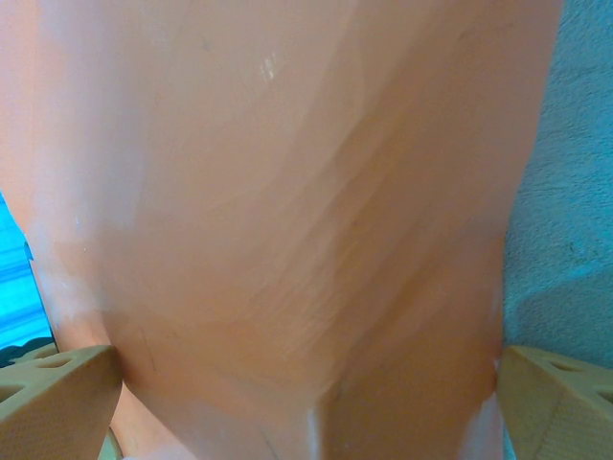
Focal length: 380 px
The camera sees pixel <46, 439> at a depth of 70 millimetres.
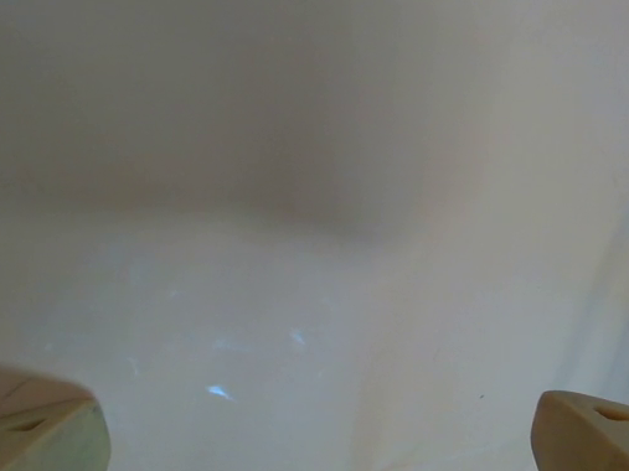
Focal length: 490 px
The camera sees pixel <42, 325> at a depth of 82 millimetres.
